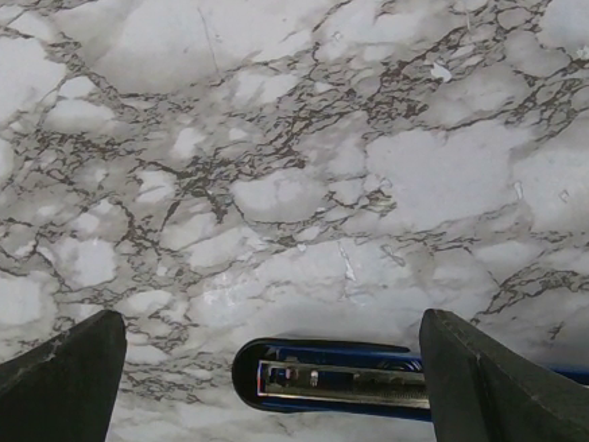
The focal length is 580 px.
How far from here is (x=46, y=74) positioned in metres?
0.278

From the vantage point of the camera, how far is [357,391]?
0.211 meters

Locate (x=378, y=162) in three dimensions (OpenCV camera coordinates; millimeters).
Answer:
(35, -24, 242)

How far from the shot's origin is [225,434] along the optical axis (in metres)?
0.245

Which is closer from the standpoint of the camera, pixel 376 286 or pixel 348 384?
pixel 348 384

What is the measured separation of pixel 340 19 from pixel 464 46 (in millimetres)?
53

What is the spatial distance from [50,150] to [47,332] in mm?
84

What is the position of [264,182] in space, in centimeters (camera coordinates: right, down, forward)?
(-1.3, -1.6, 25.1)

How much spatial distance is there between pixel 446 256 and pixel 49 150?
0.611ft

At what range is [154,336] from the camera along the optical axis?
0.839 feet

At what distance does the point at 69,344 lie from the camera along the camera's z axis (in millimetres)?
114

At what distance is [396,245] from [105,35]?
0.164 metres

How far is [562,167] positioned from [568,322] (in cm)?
6.0

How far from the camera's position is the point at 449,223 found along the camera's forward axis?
0.234 metres

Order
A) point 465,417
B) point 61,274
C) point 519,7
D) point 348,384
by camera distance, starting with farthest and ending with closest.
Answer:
point 61,274, point 519,7, point 348,384, point 465,417

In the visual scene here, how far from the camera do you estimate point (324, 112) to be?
24.9 cm

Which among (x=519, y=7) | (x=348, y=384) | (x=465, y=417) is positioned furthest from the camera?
(x=519, y=7)

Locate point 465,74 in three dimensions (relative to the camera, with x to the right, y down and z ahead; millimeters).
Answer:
(69, -59, 238)

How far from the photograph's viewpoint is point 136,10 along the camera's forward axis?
0.271 metres

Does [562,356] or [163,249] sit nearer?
[562,356]

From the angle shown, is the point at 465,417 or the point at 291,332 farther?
the point at 291,332

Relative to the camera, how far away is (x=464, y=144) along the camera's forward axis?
9.28 inches

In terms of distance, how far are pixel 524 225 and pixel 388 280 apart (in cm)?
5.8
